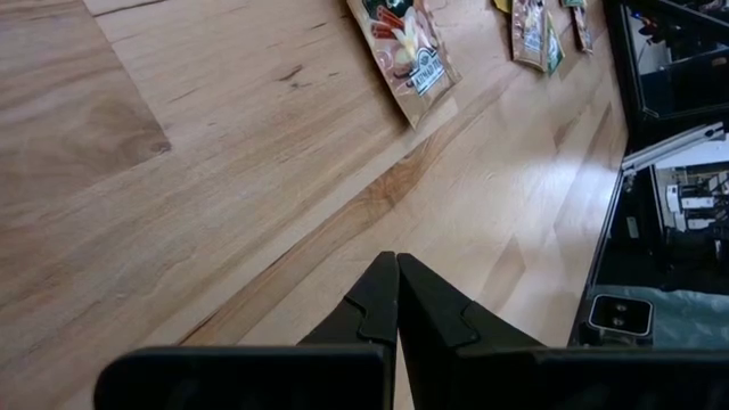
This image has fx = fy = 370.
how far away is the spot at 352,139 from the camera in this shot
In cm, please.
14.9 cm
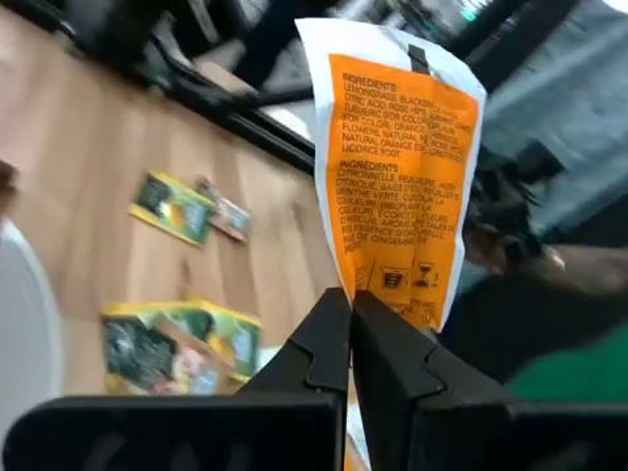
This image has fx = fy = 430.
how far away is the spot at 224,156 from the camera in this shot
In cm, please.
56.2 cm
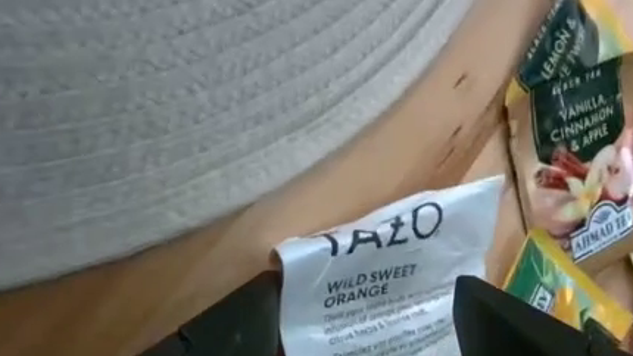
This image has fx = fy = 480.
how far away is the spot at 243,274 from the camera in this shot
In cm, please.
10.5 cm
